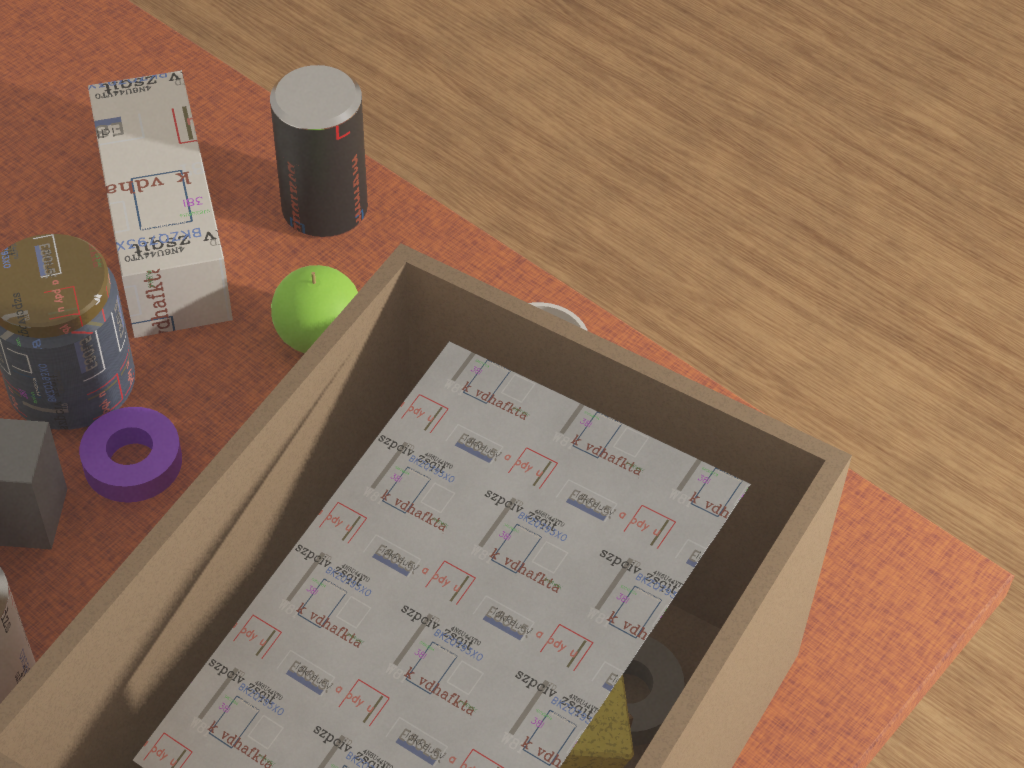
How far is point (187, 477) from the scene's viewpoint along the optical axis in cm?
132.3

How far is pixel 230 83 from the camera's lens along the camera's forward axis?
156.5cm

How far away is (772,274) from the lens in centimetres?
246.2

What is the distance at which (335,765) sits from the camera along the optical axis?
100.2cm

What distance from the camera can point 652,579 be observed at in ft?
3.306

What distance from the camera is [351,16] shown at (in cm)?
274.9

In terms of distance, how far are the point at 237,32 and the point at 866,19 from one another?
90.0 cm

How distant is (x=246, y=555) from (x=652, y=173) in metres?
1.525

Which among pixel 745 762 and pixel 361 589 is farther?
pixel 745 762

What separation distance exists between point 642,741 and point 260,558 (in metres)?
0.264

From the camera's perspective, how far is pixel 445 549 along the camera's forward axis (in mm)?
1053

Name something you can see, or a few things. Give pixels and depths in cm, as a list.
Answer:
- box (159, 204): 138.7 cm

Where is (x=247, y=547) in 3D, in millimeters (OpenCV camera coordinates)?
(-155, 96, 1129)

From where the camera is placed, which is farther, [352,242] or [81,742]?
[352,242]

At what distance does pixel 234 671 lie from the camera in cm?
105.0

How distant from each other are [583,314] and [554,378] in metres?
0.270

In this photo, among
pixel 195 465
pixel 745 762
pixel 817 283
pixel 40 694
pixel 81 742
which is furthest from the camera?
pixel 817 283

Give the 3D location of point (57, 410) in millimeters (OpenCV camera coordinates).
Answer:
(-312, 18, 1322)
